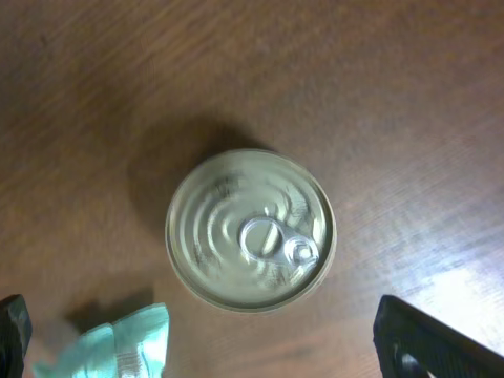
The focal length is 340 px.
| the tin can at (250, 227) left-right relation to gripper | right |
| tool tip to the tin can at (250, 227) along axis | 6.0 centimetres |
